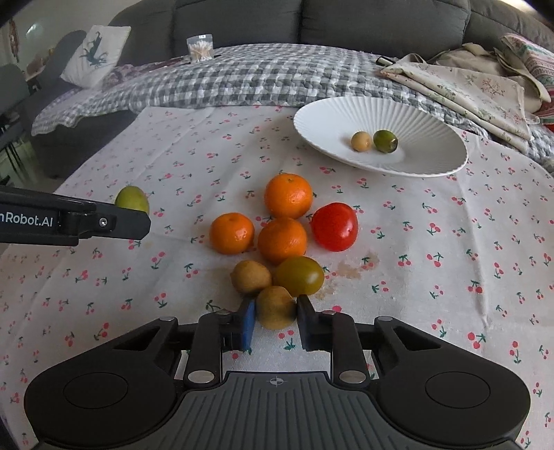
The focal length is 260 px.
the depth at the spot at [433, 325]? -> 151 mm.
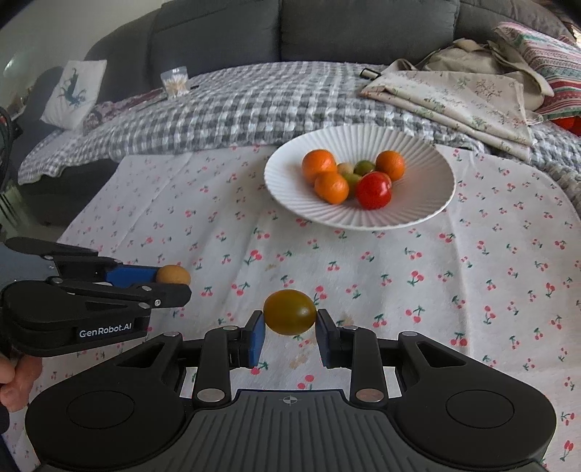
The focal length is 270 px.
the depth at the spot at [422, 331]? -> 189 mm.
